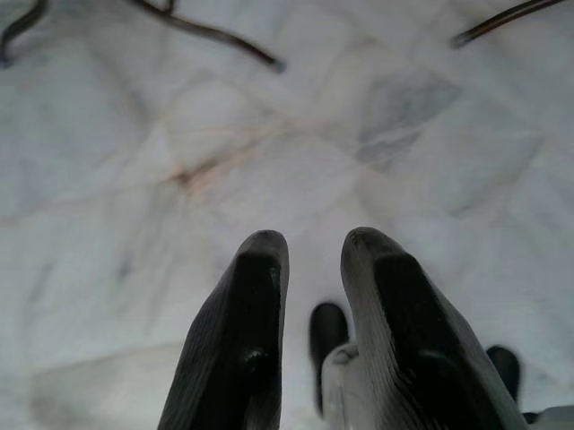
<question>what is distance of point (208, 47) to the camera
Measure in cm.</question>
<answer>approx. 84.4 cm</answer>
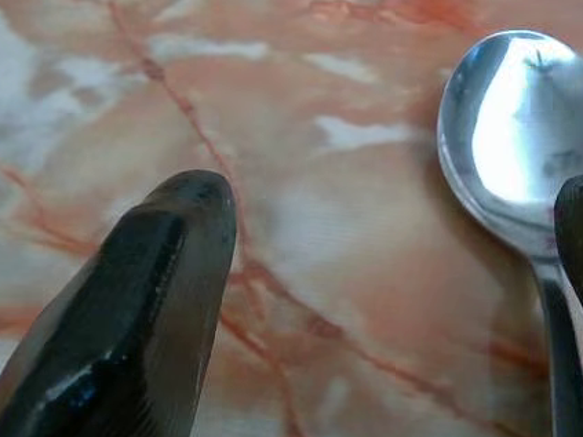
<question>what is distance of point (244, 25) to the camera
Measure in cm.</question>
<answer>approx. 18.3 cm</answer>
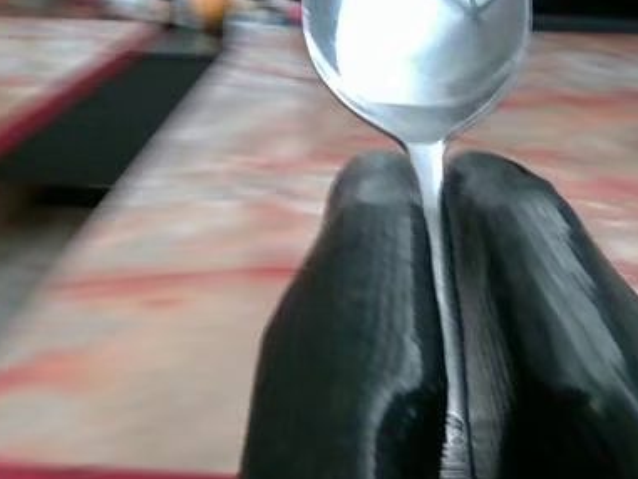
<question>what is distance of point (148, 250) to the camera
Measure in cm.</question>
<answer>approx. 39.2 cm</answer>
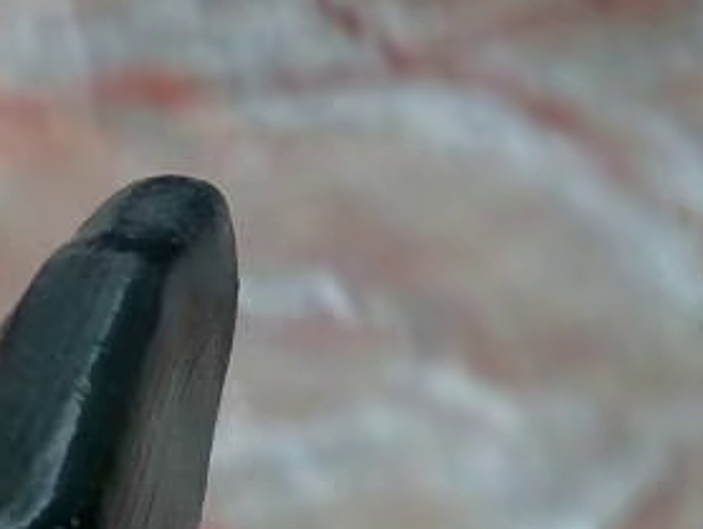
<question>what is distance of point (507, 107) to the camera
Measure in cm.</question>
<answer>approx. 43.0 cm</answer>
